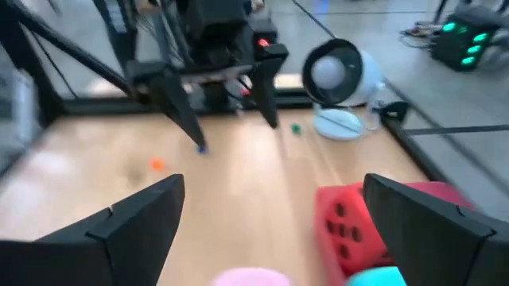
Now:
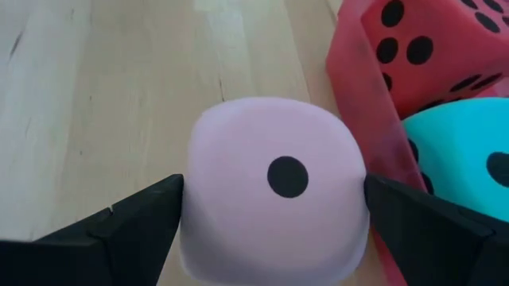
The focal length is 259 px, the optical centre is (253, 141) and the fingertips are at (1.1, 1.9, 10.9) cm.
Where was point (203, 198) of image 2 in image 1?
out of view
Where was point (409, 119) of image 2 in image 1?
[350, 281]
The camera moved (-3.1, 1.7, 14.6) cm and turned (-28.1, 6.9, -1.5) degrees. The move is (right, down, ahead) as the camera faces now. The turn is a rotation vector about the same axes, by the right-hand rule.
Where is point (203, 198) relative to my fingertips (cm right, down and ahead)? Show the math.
Match in image 1: out of view, so can't triangulate
Estimated depth ≈ 9.7 cm
Right of the camera = (x - centre x) · depth / focal length = (203 - 253) · 9.7 / 259 = -1.9 cm
Down from the camera = (y - centre y) · depth / focal length = (198 - 141) · 9.7 / 259 = 2.1 cm
Offset = (right, down, depth) - fingertips = (-1.9, 2.1, 9.7) - (1.1, 1.9, 10.9) = (-3.0, 0.2, -1.2) cm
Is that point where the fingertips would close? maybe
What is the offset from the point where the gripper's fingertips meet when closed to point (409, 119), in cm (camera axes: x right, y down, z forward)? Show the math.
Match in image 1: (350, 281)
Lens distortion: small
Corrected for the turn = (350, 281) rotated by (28.1, -6.9, 1.5) degrees = (305, 142)
Parallax in x = 305 - 409 = -104 px
Pixels from centre = 305 - 253 = 52 px
Depth = (focal length · move right - pixels from centre · move ahead) / parallax = (259 · (-3.1) - 52 · 14.6) / (-104) = (-802.9 - 759.2) / (-104) = -1562.1 / (-104) = 15.0 cm
Right of the camera = (x - centre x) · depth / focal length = (409 - 253) · 15.0 / 259 = 9.0 cm
Down from the camera = (y - centre y) · depth / focal length = (119 - 141) · 15.0 / 259 = -1.3 cm
Offset = (right, down, depth) - fingertips = (9.0, -1.3, 15.0) - (1.1, 1.9, 10.9) = (7.9, -3.2, 4.1) cm
Is that point where the fingertips would close? no
